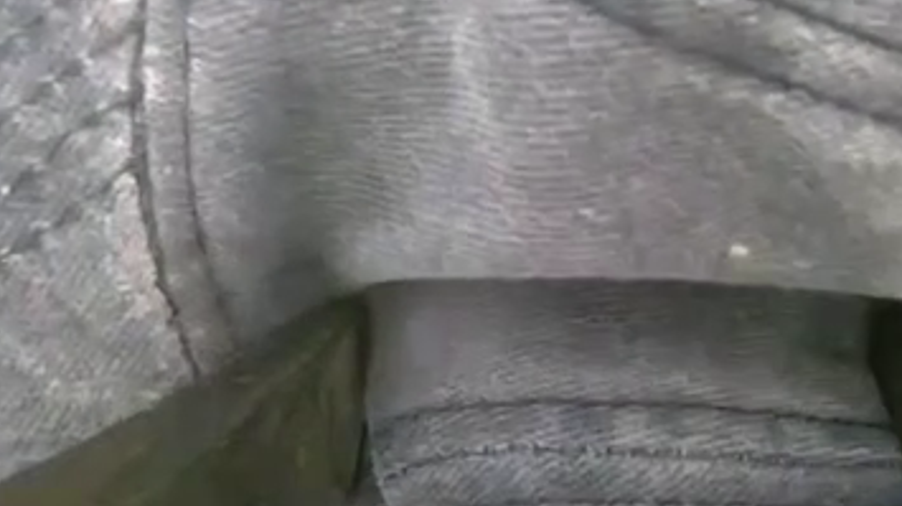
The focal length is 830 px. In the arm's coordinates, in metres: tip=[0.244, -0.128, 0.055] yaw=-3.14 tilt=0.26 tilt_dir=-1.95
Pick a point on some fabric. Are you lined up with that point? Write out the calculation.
Fabric: pixel (633, 34)
Going straight down, the gripper lands at: (611, 325)
Gap right in the image ≈ -0.003 m
Gap up in the image ≈ 0.036 m
Image right, in the arm's axes = (cos(yaw), sin(yaw)) = (cos(-3.14), sin(-3.14)) = (-1.000, -0.002)
Image up, in the arm's axes = (-sin(yaw), cos(yaw)) = (0.002, -1.000)
Move = gap right × image right + gap up × image up = -0.003 × (-1.000, -0.002) + 0.036 × (0.002, -1.000) = (0.003, -0.036) m
New position = tip + move = (0.244, -0.128) + (0.003, -0.036) = (0.247, -0.164) m
Distance to move = √(0.003² + (-0.036)²) = 0.036 m
Lined up (within 0.02 m)? 0.036 ≥ 0.02, so no
